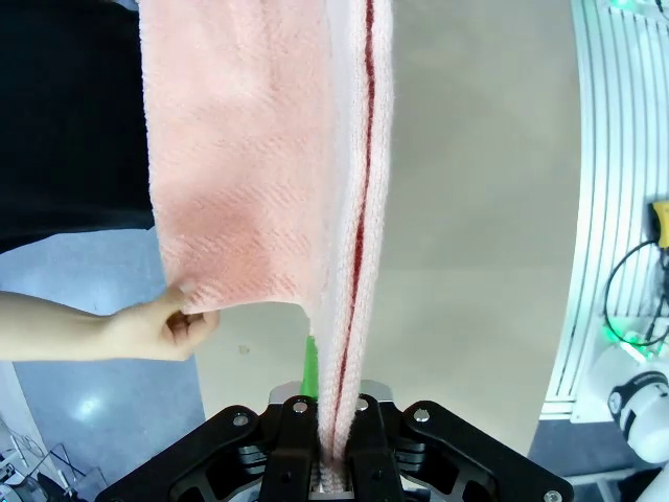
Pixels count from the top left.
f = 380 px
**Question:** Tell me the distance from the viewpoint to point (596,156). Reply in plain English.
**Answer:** 53.4 centimetres, roughly.

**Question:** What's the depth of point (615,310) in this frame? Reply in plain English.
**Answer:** 57.7 centimetres, roughly.

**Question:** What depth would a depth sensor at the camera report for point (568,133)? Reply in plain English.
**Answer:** 42.2 centimetres from the camera.

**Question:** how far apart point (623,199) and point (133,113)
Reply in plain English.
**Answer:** 82.5 centimetres or so.

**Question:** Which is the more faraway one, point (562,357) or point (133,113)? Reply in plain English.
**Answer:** point (562,357)

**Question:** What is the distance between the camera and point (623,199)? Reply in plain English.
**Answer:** Around 53.6 centimetres.

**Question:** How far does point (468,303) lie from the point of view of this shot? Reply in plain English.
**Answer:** Its depth is about 50.5 centimetres.

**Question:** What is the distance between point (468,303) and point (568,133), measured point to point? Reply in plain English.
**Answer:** Just about 27.6 centimetres.

